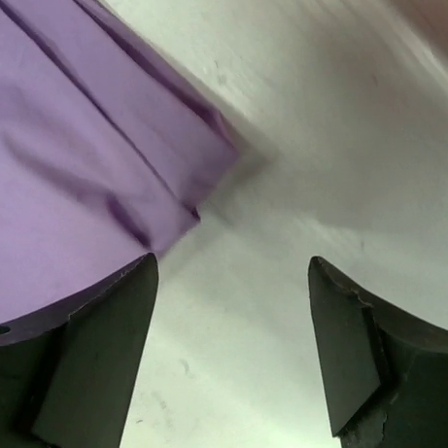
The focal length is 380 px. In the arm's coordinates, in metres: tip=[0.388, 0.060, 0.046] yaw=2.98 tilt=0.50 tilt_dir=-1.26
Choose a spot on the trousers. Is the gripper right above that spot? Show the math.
Trousers: at (54, 130)
Spot straight below the gripper: (252, 229)
Offset right in the image ≈ -0.099 m
Offset up in the image ≈ 0.041 m
Image right, in the arm's axes = (cos(yaw), sin(yaw)) = (cos(2.98), sin(2.98)) = (-0.987, 0.161)
Image up, in the arm's axes = (-sin(yaw), cos(yaw)) = (-0.161, -0.987)
Move = offset right × image right + offset up × image up = -0.099 × (-0.987, 0.161) + 0.041 × (-0.161, -0.987) = (0.091, -0.056) m
Target = tip + move = (0.388, 0.060) + (0.091, -0.056) = (0.479, 0.004) m
Length of the move = √(0.091² + (-0.056)²) = 0.107 m
Lined up (within 0.02 m)? 0.107 ≥ 0.02, so no
